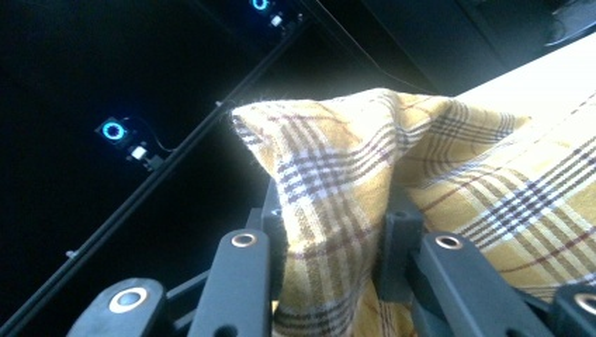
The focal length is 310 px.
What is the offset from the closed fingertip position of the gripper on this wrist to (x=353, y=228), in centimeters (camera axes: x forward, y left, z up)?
(-3.8, -0.5, -0.8)

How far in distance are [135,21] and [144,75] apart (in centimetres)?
18.3

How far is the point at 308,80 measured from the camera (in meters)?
1.424

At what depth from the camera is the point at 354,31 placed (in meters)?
1.497

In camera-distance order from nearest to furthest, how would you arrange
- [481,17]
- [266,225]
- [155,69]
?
[266,225], [155,69], [481,17]

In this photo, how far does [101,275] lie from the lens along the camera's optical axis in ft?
3.026

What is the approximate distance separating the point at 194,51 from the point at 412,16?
0.964 metres

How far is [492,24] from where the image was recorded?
4.834 ft

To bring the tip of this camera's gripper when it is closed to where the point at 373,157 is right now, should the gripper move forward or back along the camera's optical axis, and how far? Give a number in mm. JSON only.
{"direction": "back", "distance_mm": 29}

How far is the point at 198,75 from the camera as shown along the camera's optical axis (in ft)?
3.782

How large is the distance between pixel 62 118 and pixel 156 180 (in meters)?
0.326

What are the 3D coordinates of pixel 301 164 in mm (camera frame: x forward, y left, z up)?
(73, -1, 1)

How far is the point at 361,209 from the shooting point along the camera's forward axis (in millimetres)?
77

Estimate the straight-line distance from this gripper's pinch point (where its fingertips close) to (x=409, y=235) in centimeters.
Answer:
4.2

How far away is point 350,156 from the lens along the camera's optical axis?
0.083 meters

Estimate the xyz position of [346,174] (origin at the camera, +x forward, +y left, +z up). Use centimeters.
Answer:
(8.0, -1.3, -0.2)

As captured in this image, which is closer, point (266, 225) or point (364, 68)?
point (266, 225)

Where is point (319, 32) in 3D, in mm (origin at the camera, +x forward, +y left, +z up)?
(1463, -106, 650)

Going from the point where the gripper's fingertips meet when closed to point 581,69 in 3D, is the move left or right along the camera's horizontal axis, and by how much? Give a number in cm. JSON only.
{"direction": "right", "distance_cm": 29.2}

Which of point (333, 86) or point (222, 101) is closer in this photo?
point (222, 101)

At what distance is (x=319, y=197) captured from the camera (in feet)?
0.240

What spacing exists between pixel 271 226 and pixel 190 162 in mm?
1088

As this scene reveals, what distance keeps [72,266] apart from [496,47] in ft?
6.410

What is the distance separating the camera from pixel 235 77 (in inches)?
48.40

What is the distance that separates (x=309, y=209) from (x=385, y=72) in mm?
1691

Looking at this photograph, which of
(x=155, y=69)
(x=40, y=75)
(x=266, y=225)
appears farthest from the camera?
(x=155, y=69)

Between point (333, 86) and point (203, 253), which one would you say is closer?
point (203, 253)
